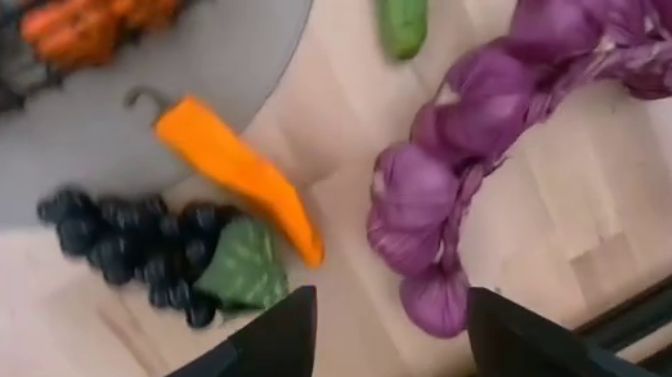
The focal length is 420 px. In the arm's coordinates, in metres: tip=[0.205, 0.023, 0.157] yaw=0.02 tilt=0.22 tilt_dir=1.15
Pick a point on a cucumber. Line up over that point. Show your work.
Cucumber: at (411, 32)
Where the gripper would land: (349, 216)
Offset right in the image ~ 0.034 m
Offset up in the image ~ 0.108 m
Image right, in the arm's axes = (cos(yaw), sin(yaw)) = (cos(0.02), sin(0.02)) = (1.000, 0.020)
Image up, in the arm's axes = (-sin(yaw), cos(yaw)) = (-0.020, 1.000)
Move = offset right * image right + offset up * image up = 0.034 * (1.000, 0.020) + 0.108 * (-0.020, 1.000) = (0.032, 0.109) m
Target = tip + move = (0.205, 0.023) + (0.032, 0.109) = (0.237, 0.132) m
Distance to move = sqrt(0.032**2 + 0.109**2) = 0.114 m
Lined up before the move (within 0.02 m)? 0.114 >= 0.02, so no
